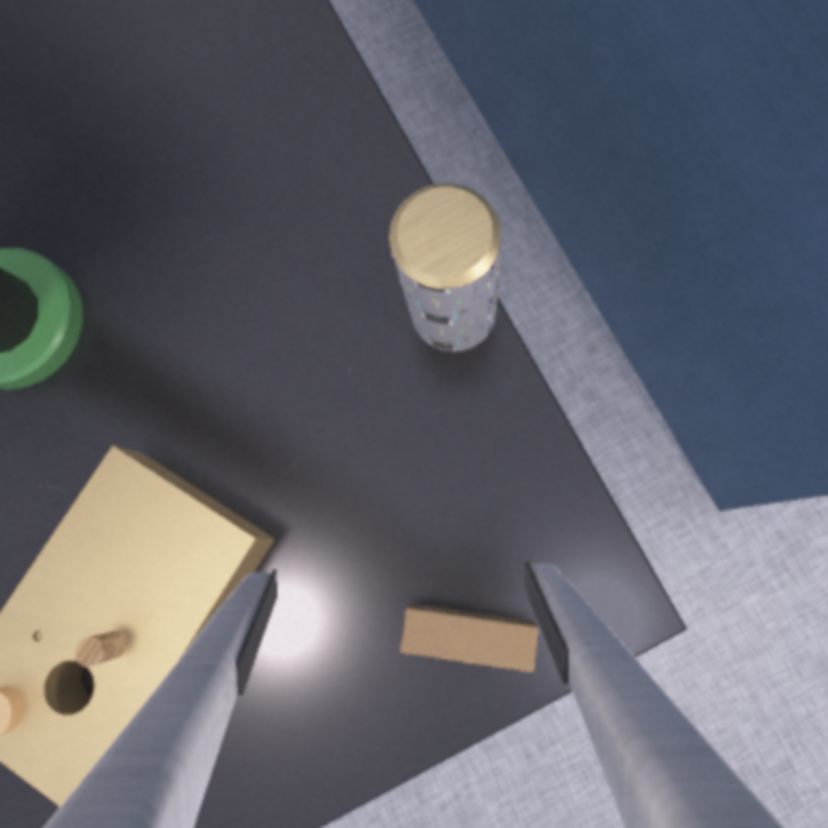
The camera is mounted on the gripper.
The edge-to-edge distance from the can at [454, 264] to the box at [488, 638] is 15 centimeters.
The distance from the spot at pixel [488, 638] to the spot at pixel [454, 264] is 20 centimeters.
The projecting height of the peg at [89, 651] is 3 centimeters.
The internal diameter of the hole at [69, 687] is 3 centimeters.
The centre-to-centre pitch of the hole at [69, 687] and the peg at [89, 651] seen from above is 3 centimeters.
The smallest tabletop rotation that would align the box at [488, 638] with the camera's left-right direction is 8 deg.
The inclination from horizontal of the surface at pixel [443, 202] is 0 deg.
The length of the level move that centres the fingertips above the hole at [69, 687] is 22 centimeters.
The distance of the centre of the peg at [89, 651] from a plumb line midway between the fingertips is 19 centimeters.
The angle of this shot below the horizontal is 80 deg.
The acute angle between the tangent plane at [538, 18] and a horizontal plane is 90 deg.
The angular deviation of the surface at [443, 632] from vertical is 90 deg.
